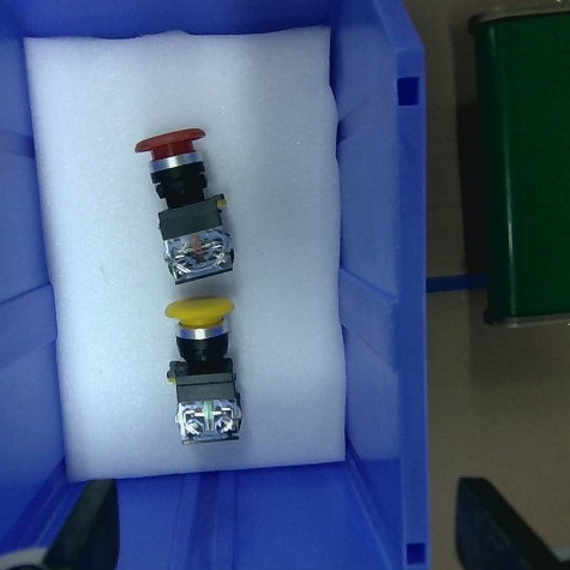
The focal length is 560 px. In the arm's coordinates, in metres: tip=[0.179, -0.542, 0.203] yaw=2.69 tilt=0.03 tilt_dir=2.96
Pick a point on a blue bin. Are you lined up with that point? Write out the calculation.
Blue bin: at (351, 516)
Where the gripper would land: (263, 354)
Gap right in the image ≈ 0.043 m
Gap up in the image ≈ -0.079 m
Image right, in the arm's axes = (cos(yaw), sin(yaw)) = (cos(2.69), sin(2.69)) = (-0.900, 0.436)
Image up, in the arm's axes = (-sin(yaw), cos(yaw)) = (-0.436, -0.900)
Move = gap right × image right + gap up × image up = 0.043 × (-0.900, 0.436) + (-0.079) × (-0.436, -0.900) = (-0.004, 0.090) m
Target = tip + move = (0.179, -0.542) + (-0.004, 0.090) = (0.175, -0.452) m
Distance to move = √((-0.004)² + 0.090²) = 0.090 m
Lined up (within 0.02 m)? 0.090 ≥ 0.02, so no
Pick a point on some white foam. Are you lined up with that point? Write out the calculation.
White foam: at (255, 90)
Where the gripper would land: (263, 354)
Gap right in the image ≈ -0.002 m
Gap up in the image ≈ 0.153 m
Image right, in the arm's axes = (cos(yaw), sin(yaw)) = (cos(2.69), sin(2.69)) = (-0.900, 0.436)
Image up, in the arm's axes = (-sin(yaw), cos(yaw)) = (-0.436, -0.900)
Move = gap right × image right + gap up × image up = -0.002 × (-0.900, 0.436) + 0.153 × (-0.436, -0.900) = (-0.065, -0.139) m
Target = tip + move = (0.179, -0.542) + (-0.065, -0.139) = (0.114, -0.681) m
Distance to move = √((-0.065)² + (-0.139)²) = 0.153 m
Lined up (within 0.02 m)? 0.153 ≥ 0.02, so no
